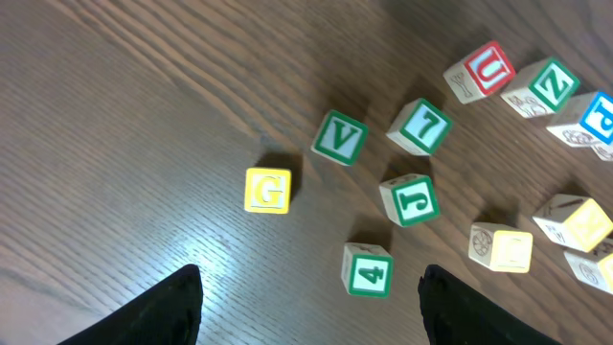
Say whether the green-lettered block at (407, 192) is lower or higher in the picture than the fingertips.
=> higher
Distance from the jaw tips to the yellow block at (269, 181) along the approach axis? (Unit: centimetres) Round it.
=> 12cm
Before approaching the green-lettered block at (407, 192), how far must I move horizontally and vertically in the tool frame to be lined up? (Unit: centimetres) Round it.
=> 7cm to the right; 4cm down
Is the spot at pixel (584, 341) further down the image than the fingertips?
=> yes
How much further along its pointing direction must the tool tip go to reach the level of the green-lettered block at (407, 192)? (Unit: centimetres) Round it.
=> 12cm
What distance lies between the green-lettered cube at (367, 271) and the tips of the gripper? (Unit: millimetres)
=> 139mm
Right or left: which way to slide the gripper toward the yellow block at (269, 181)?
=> left
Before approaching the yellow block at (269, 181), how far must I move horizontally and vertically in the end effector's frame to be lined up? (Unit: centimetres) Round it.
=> 3cm to the left; 3cm down
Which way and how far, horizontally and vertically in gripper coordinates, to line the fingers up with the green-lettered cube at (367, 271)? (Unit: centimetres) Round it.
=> 4cm to the right; 9cm down
